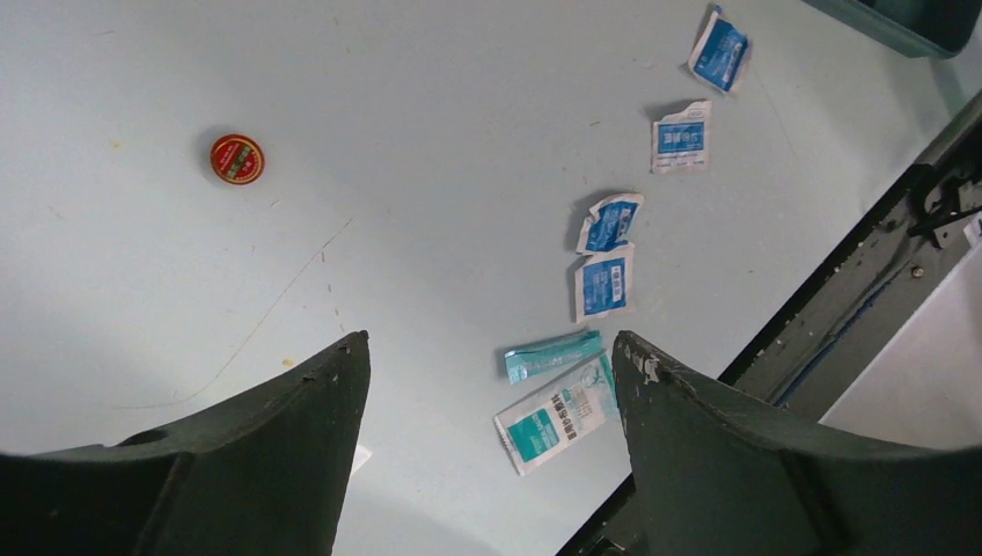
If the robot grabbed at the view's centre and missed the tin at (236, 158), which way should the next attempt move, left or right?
Left.
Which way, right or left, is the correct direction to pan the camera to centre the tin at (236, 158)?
Left.
